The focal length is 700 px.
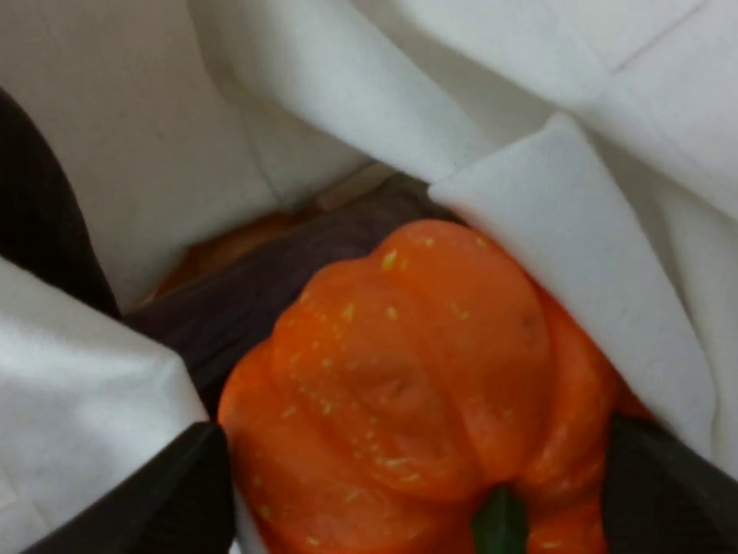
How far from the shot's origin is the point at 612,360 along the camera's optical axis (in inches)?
4.57

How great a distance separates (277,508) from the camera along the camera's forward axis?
0.360 ft

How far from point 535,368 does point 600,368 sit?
1.3 cm

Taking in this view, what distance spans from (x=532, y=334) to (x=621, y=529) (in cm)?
3.4

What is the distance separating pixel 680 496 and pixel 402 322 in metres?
0.045

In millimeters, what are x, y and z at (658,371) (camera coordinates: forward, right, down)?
(119, 50, 16)

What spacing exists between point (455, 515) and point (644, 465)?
1.19 inches

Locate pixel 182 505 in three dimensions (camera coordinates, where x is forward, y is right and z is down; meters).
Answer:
(0.095, -0.025, 0.031)

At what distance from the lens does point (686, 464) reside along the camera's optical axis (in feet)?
0.305

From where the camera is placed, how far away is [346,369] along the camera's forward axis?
106 mm

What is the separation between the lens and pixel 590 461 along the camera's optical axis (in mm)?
115

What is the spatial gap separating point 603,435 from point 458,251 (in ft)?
0.130

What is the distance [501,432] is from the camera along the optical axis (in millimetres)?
107

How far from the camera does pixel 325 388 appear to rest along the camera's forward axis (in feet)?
0.353

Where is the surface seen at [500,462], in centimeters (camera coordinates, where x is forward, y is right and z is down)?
(10.8, 2.1, 2.9)

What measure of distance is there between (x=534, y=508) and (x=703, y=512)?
0.037 meters

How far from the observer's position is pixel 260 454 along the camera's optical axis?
11.1 cm

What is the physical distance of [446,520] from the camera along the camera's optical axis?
109 millimetres
